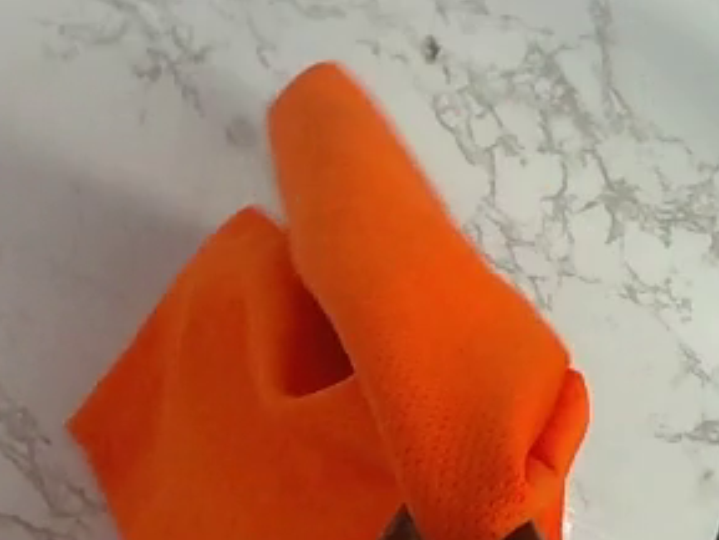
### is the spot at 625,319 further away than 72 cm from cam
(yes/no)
no

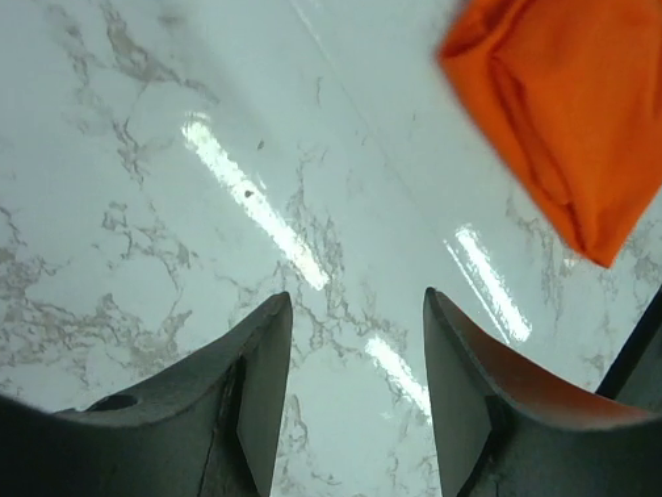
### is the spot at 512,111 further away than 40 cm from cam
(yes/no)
no

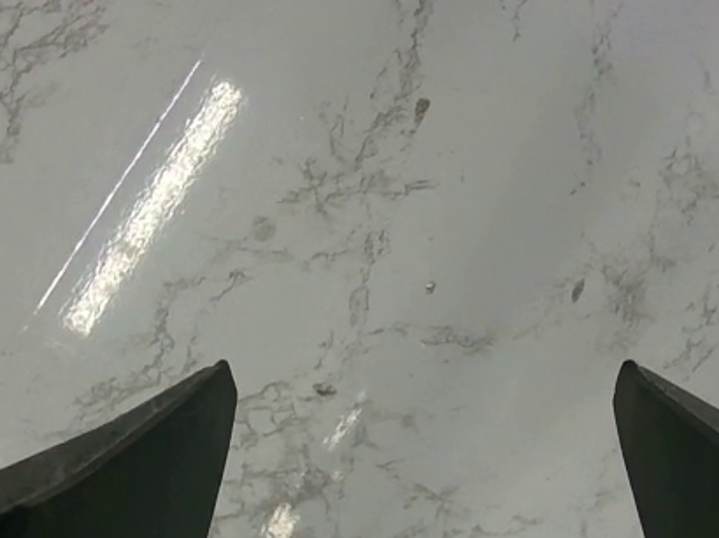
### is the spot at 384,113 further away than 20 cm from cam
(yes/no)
yes

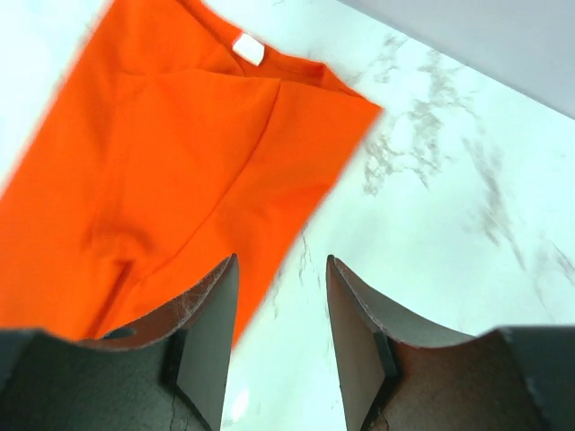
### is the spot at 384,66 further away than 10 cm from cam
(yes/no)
yes

